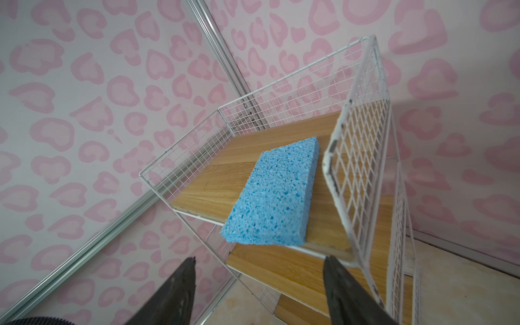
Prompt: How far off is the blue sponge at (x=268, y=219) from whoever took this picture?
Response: Along the camera's viewing axis, the blue sponge at (x=268, y=219) is 15.0 cm out.

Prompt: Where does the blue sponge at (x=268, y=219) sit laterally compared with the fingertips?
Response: The off-center distance of the blue sponge at (x=268, y=219) from the gripper centerline is 1.0 cm to the right.

